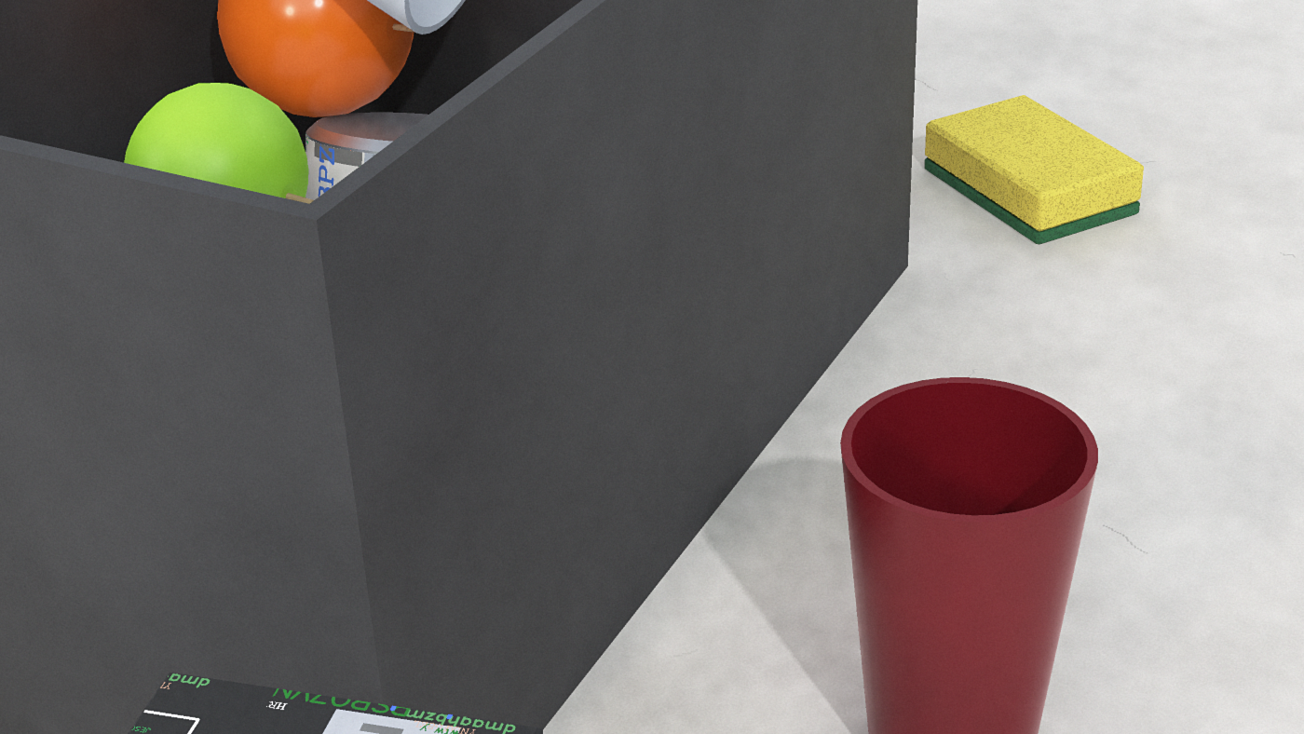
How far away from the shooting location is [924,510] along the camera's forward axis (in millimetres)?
544

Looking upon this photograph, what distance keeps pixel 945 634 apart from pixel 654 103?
0.181 meters

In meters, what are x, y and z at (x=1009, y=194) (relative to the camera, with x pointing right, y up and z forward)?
(0.158, 0.076, 0.902)

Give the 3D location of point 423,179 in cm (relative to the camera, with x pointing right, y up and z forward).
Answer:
(-5.7, 4.7, 50.5)

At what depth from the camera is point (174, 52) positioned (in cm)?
86.9

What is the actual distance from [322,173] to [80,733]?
28.3 centimetres

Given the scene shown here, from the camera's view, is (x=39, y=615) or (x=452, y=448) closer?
(x=452, y=448)

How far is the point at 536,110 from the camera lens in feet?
1.805

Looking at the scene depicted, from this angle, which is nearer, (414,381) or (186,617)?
(414,381)

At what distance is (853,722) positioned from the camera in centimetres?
64.0

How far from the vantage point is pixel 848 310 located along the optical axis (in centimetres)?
82.3

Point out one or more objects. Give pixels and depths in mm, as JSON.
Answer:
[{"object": "sponge", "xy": [1033, 169], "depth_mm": 902}]

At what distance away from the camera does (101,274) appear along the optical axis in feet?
1.675

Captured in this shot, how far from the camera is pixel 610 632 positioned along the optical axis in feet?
2.213

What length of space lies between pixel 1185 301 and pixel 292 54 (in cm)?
38.1

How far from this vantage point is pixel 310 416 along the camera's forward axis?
501 millimetres

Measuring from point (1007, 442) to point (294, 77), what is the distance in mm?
364

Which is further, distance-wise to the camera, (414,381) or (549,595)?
(549,595)
